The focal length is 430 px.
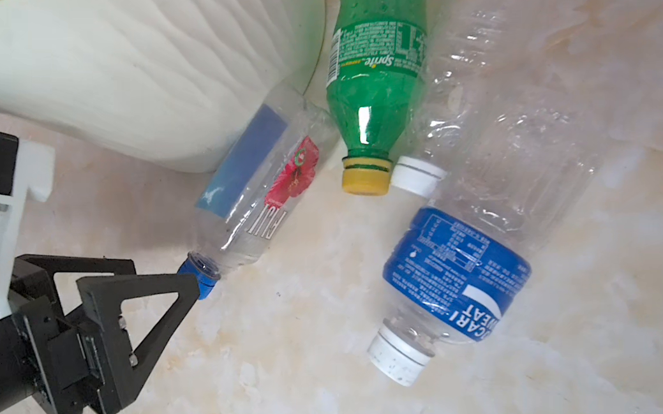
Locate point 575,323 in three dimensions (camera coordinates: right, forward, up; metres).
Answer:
(0.131, 0.272, -0.062)

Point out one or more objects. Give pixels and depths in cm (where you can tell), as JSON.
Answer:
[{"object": "clear blue-capped bottle", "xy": [261, 198]}, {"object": "green yellow-capped bottle", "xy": [379, 39], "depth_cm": 27.7}]

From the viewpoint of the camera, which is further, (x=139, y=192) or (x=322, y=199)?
(x=139, y=192)

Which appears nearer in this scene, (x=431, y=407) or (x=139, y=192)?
(x=431, y=407)

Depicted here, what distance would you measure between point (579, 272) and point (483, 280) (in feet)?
0.25

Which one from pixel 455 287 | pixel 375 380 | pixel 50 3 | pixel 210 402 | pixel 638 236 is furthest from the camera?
pixel 210 402

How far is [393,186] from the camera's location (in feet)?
1.04

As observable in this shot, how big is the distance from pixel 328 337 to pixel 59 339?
7.13 inches

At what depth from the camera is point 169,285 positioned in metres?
0.24

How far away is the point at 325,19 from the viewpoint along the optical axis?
356 mm

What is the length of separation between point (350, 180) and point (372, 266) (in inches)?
2.43

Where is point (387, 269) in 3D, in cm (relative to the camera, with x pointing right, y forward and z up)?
(2.9, 25.7, -3.4)

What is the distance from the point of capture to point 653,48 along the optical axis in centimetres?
28.9

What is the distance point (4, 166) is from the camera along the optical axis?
0.623 feet

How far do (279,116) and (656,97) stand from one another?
0.22 metres

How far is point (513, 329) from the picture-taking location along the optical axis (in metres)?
0.28

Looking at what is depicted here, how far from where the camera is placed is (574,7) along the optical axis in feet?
1.00

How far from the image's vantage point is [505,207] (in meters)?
0.24
